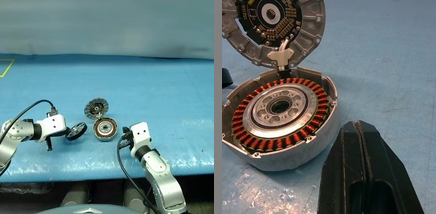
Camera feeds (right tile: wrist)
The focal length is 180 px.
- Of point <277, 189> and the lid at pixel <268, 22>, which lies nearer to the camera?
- Point <277, 189>
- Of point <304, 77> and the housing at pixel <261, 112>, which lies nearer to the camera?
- The housing at pixel <261, 112>
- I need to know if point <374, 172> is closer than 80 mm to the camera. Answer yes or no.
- Yes
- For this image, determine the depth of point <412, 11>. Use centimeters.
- 31.3 cm
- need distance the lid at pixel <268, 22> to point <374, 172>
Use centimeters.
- 15.5 cm
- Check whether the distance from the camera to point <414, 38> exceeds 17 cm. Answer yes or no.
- Yes
